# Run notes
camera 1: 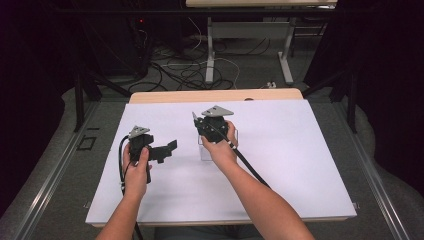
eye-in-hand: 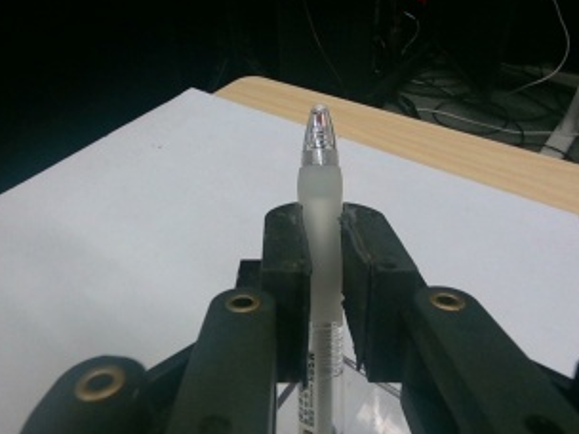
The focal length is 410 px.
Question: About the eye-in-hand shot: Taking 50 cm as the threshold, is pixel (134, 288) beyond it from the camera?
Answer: no

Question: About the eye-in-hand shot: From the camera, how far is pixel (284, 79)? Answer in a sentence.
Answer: The range from the camera to pixel (284, 79) is 151.3 cm.

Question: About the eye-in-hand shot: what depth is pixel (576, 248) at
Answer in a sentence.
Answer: The distance between the lens and pixel (576, 248) is 26.8 cm.

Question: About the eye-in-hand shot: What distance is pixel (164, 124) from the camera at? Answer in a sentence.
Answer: Looking through the camera, pixel (164, 124) is about 41.7 cm away.

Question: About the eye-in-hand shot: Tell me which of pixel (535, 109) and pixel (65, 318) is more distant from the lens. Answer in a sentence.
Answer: In terms of distance to the camera, between pixel (535, 109) and pixel (65, 318) the larger belongs to pixel (535, 109).

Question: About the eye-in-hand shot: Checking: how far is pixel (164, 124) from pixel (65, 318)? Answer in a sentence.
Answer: Between pixel (164, 124) and pixel (65, 318), the distance is 22.7 cm.

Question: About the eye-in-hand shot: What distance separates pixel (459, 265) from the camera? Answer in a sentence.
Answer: The z-distance from the camera to pixel (459, 265) is 26.5 cm.

